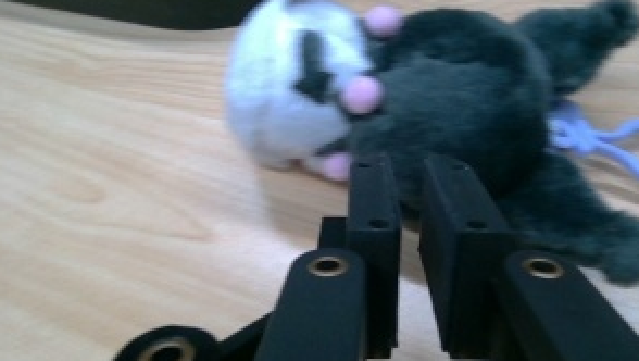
Query: What's the camera depth reading for the plush toy seen at 429,101?
a: 0.046 m
b: 0.121 m
c: 0.028 m
d: 0.074 m
Result: b: 0.121 m
Query: What depth does the camera see the point at 507,55 at?
a: 0.123 m
b: 0.189 m
c: 0.292 m
Result: a: 0.123 m
Query: how far away is the point at 33,357 from the camera in this shot
a: 0.089 m
b: 0.148 m
Result: b: 0.148 m
Query: Find the distance between the point at 629,18 and the camera.
a: 0.134 m
b: 0.090 m
Result: a: 0.134 m
Query: Along the viewing direction, how far away is the point at 51,335?
a: 0.070 m
b: 0.329 m
c: 0.032 m
d: 0.151 m
Result: d: 0.151 m
Query: Which of the two, the point at 138,216 or the point at 229,9, is further from the camera?
a: the point at 138,216
b: the point at 229,9
Result: b: the point at 229,9
Query: Let me check the distance from the point at 633,314 to the plush toy seen at 429,101.
a: 0.163 m
b: 0.683 m
c: 0.334 m
d: 0.080 m
Result: d: 0.080 m
